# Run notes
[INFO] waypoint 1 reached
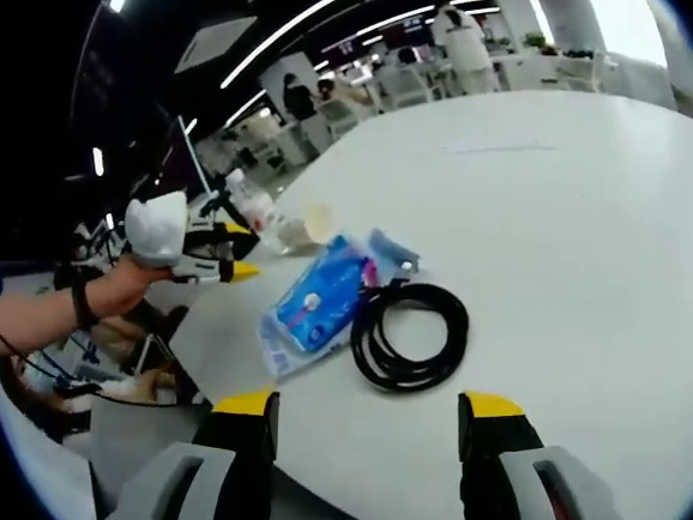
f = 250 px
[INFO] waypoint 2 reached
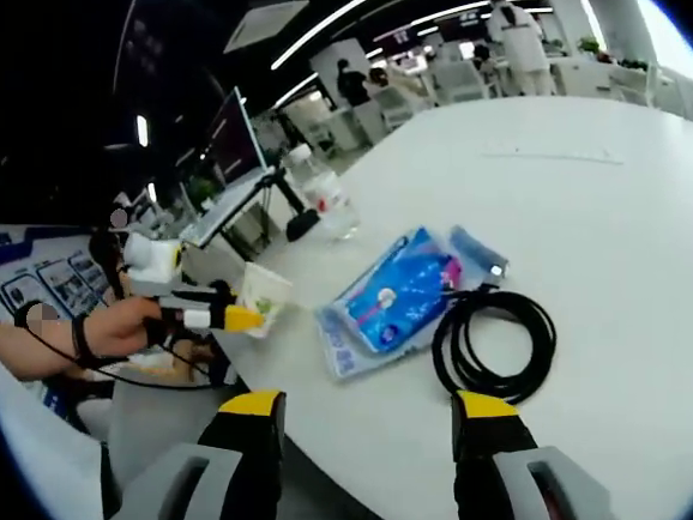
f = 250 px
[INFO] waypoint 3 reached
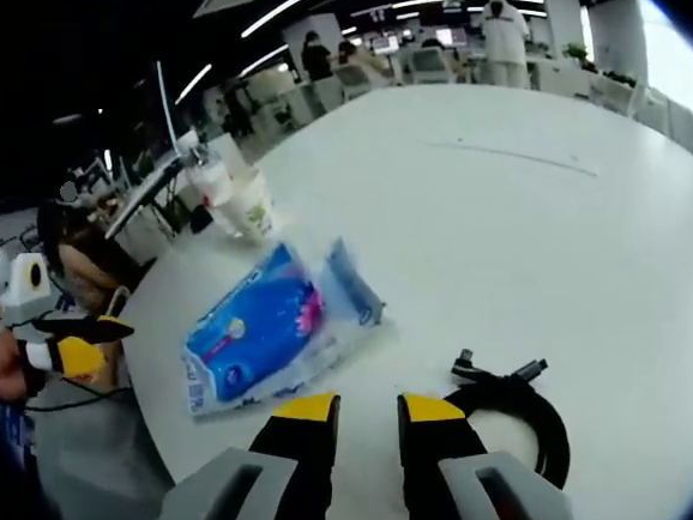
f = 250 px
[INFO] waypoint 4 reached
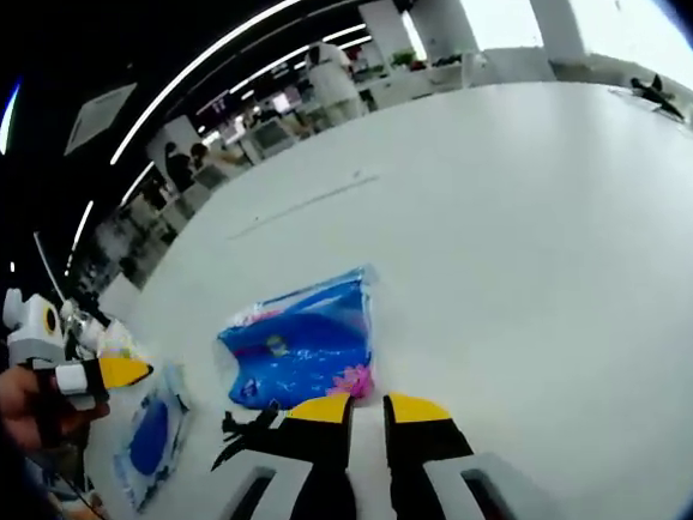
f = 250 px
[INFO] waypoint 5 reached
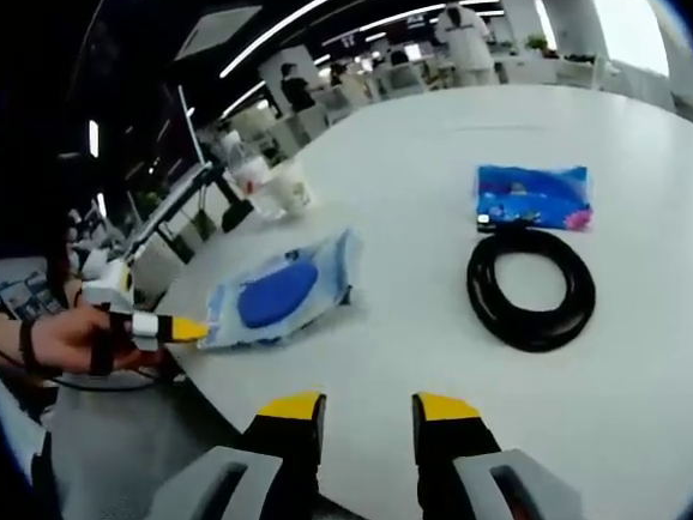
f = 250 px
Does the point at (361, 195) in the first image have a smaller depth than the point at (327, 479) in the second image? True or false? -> false
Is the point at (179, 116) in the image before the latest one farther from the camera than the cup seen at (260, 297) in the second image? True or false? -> true
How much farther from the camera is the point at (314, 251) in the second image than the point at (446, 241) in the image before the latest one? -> 271 millimeters
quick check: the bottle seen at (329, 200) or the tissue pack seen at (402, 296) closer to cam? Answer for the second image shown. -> the tissue pack
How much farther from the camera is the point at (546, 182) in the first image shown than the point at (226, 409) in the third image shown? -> 102 millimeters
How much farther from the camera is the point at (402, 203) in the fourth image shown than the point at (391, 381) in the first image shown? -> 83 millimeters
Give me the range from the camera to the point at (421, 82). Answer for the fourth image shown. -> ~2480 millimeters
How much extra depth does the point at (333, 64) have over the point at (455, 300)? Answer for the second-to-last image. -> ~1852 millimeters
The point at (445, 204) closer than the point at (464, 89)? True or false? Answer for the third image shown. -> true
